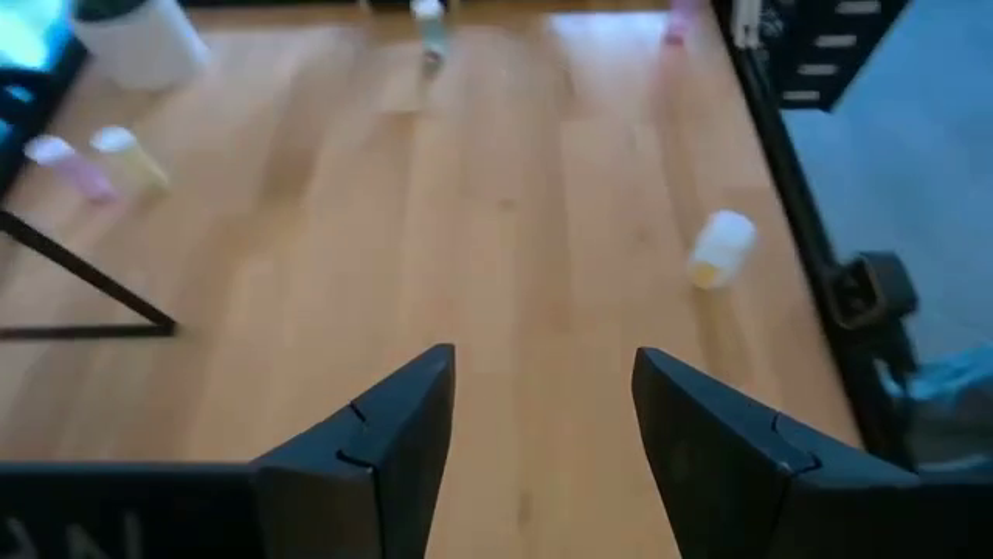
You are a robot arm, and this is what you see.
- If the end effector travels 50 centimeters straight along where it's pointed, does it stop short of the yellow-capped bottle @ (719, 247)?
- no
- Would a move to the left bring the gripper in line with the yellow-capped bottle @ (719, 247)?
- no
